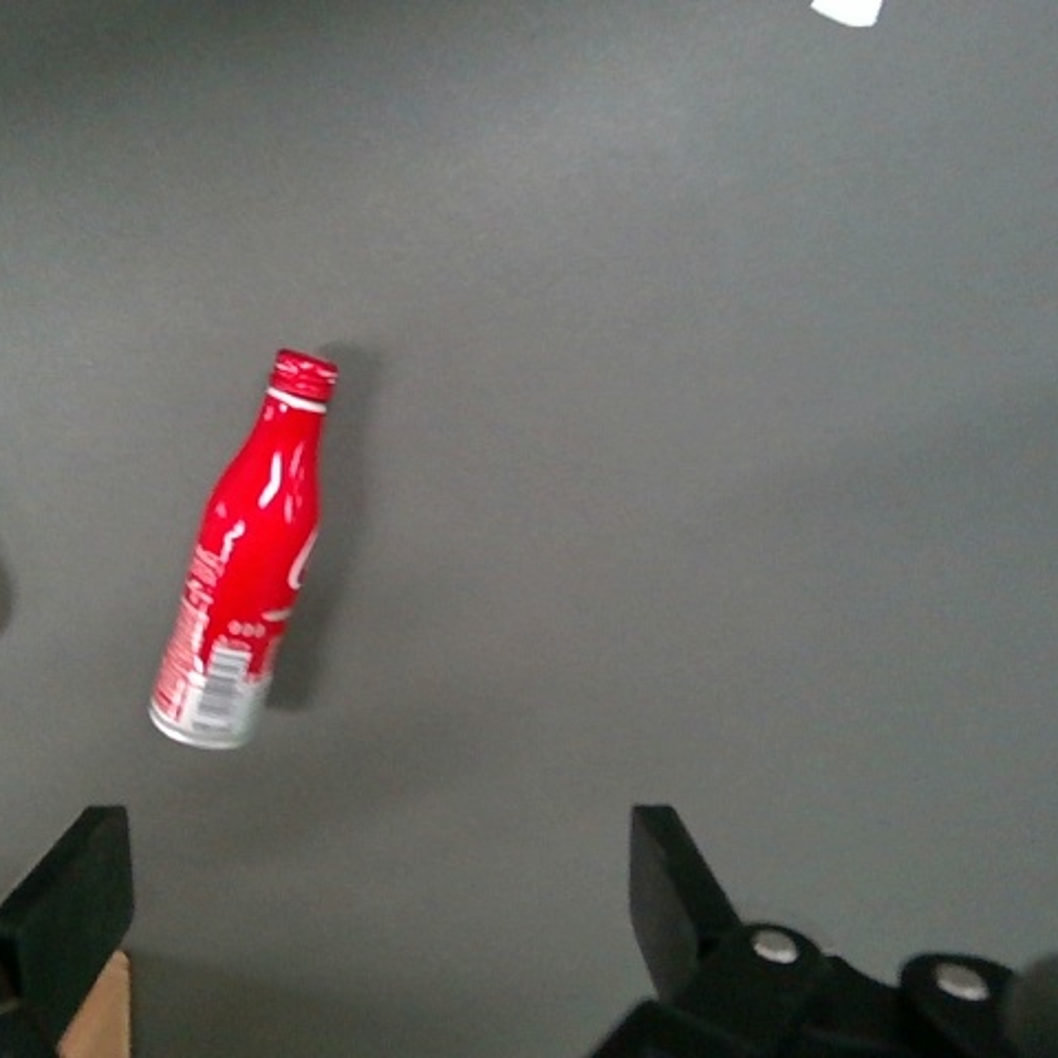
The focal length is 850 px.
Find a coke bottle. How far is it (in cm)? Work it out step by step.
Pixel: (261, 516)
Endpoints: (191, 744), (312, 357)
Size in pixels = sqrt((312 - 191)^2 + (744 - 357)^2) = 405 px
Real size: about 18.5 cm
Distance from the camera = focal length * real size / size in pixels = 850 * 18.5 / 405 = 38.8 cm
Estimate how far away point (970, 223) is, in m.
0.385
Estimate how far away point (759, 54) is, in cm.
36.9
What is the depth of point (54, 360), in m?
0.400
